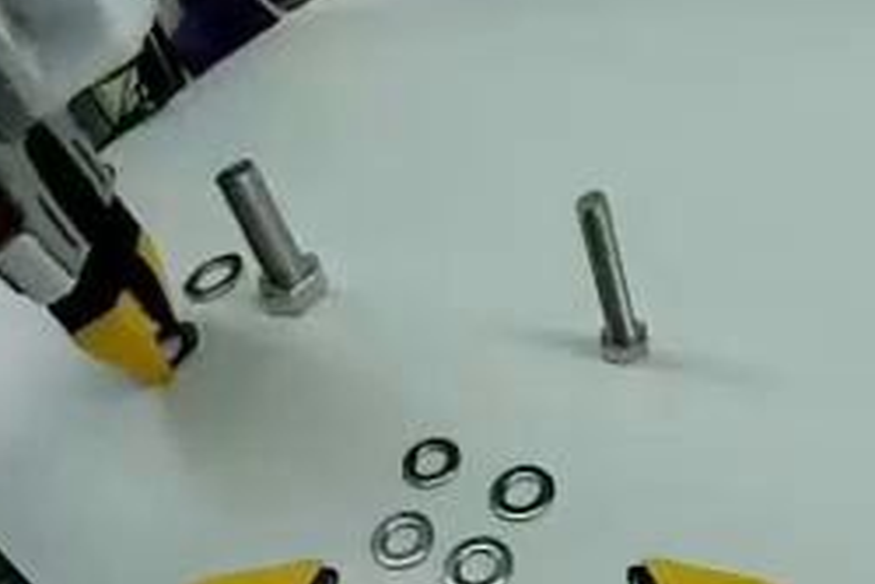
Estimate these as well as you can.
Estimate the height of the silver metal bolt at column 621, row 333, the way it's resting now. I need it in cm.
about 5.7 centimetres
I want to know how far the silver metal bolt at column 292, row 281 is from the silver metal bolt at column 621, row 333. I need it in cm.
about 15.0 centimetres
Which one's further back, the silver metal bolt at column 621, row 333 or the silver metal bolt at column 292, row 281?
the silver metal bolt at column 292, row 281
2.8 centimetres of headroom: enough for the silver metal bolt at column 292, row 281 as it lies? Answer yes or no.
no
